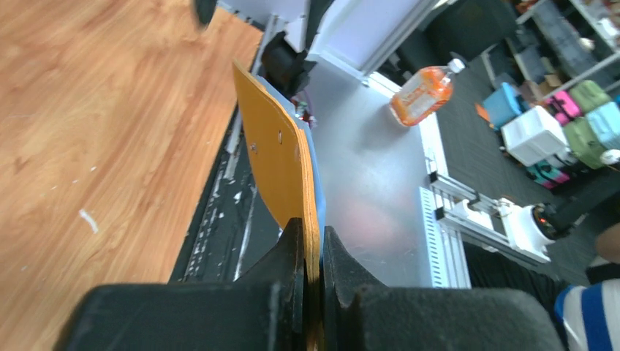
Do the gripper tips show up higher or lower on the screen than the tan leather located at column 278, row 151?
lower
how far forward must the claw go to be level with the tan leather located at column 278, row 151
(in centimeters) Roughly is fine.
approximately 2 cm
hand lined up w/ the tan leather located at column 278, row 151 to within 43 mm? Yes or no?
yes
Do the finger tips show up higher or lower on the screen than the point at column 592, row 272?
higher
